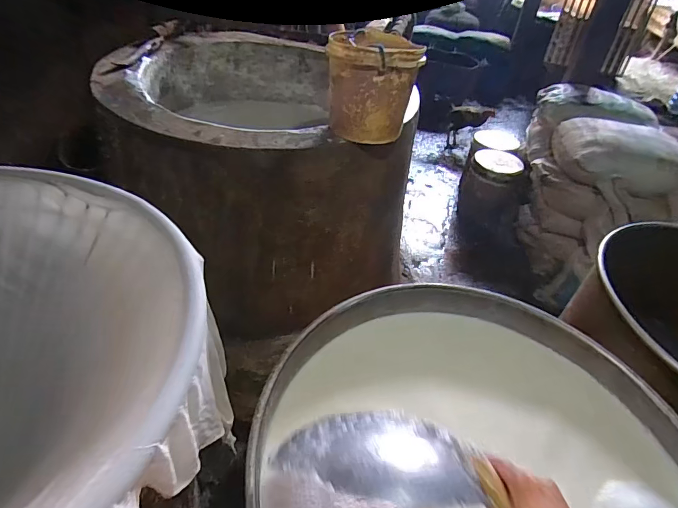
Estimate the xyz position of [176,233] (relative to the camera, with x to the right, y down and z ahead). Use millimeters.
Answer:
(-290, -37, 745)

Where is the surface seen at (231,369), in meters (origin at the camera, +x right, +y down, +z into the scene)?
(-0.377, 0.407, 1.470)

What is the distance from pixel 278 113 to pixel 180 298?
1.917 m

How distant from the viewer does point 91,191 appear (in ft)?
2.818

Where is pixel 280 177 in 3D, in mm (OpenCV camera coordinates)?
(-178, -235, 1279)

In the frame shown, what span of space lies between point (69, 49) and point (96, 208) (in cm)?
176.0

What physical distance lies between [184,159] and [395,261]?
111.7cm

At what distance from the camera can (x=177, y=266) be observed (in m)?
0.681

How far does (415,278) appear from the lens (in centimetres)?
222.2

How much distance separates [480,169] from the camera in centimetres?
247.7

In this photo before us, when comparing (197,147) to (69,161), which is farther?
(69,161)

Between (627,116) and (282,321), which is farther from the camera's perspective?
(627,116)

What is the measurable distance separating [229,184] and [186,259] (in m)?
0.616

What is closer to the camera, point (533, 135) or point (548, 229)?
point (548, 229)

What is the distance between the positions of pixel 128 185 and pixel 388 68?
90.4 centimetres

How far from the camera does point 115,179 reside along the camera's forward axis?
4.885 feet

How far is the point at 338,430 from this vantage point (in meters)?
0.487

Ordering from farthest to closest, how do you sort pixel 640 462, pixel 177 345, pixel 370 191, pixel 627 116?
1. pixel 627 116
2. pixel 370 191
3. pixel 640 462
4. pixel 177 345

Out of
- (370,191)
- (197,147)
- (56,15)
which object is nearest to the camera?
(197,147)

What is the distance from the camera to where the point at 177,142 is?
4.094ft

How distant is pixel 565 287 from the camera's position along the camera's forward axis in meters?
2.077

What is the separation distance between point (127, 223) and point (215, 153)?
1.565ft

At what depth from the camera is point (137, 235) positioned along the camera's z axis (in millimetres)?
771
